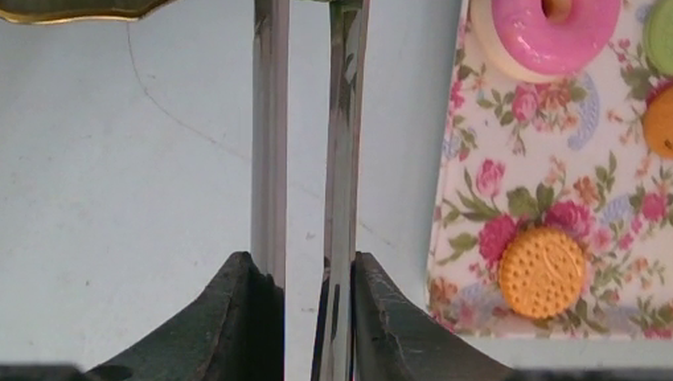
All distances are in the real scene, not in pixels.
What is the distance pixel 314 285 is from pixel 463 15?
0.483ft

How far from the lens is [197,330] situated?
0.093m

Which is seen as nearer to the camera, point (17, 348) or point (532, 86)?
point (17, 348)

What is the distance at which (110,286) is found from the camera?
0.850ft

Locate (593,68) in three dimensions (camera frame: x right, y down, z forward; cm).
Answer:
(13.3, -6.4, 30.0)

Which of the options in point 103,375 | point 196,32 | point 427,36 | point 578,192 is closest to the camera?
point 103,375

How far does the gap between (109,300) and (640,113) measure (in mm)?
289

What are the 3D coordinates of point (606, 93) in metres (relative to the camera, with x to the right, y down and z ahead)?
(0.142, -0.051, 0.304)

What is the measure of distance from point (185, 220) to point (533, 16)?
18.2cm

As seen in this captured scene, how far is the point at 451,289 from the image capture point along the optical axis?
0.982 ft

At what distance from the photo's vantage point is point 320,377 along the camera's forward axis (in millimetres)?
128

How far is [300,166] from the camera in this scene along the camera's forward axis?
27.3 cm

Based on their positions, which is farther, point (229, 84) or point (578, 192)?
point (578, 192)

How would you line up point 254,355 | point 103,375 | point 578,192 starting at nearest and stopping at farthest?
point 103,375 → point 254,355 → point 578,192

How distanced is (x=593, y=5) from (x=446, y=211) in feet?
0.379

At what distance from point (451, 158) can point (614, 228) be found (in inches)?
4.21

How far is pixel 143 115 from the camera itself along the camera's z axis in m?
0.252

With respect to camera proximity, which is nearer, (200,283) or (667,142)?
(200,283)

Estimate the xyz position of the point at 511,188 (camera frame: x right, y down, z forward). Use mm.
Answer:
(90, -1, 299)

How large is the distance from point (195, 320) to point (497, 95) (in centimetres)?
23.0

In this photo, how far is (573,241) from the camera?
11.85 inches

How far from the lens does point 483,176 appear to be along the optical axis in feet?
0.964

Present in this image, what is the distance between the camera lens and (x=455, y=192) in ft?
0.956
